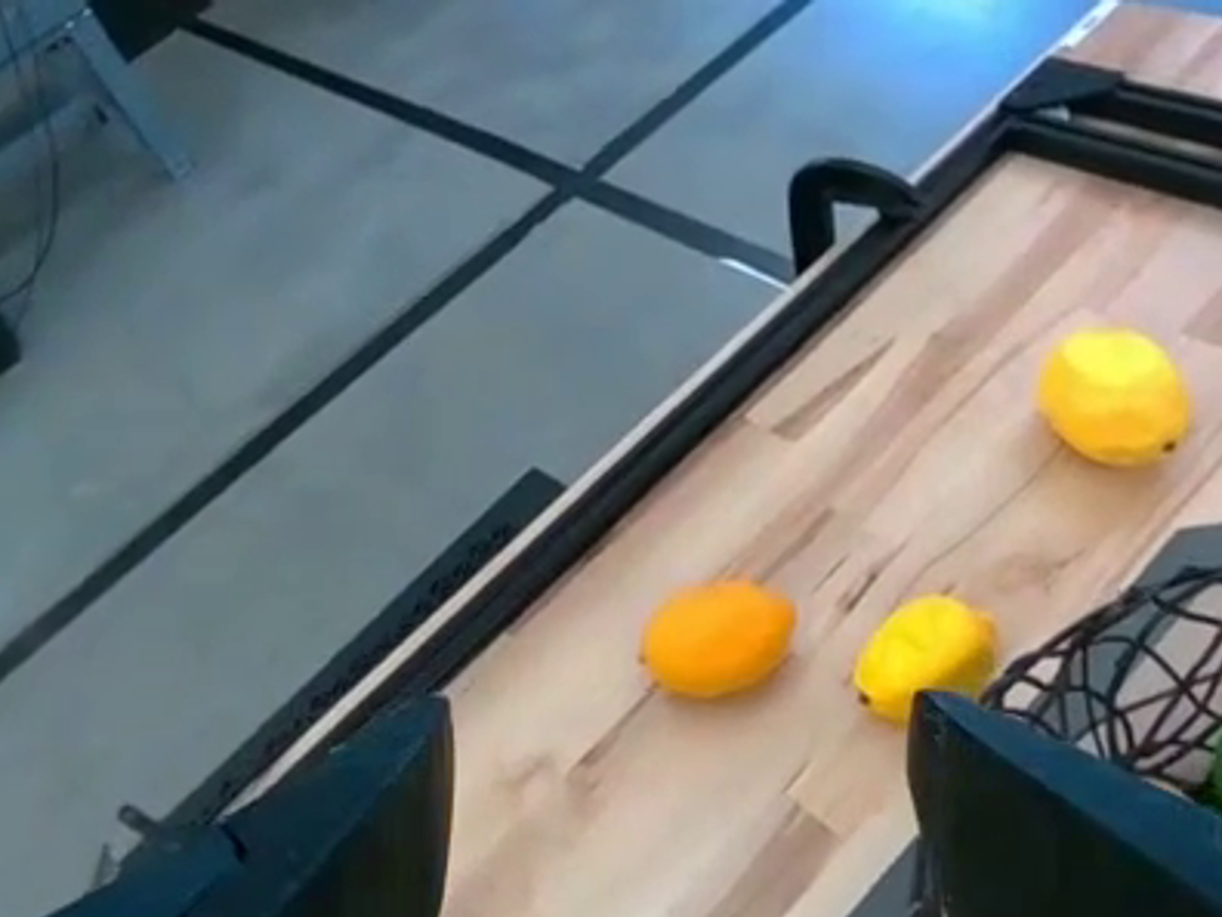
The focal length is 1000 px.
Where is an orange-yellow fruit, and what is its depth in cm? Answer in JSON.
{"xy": [723, 622], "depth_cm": 49.8}
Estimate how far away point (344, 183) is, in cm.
263.2
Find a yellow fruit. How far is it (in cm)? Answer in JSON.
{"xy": [1109, 390], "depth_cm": 50.8}
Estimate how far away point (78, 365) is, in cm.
245.7
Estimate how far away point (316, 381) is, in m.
2.172
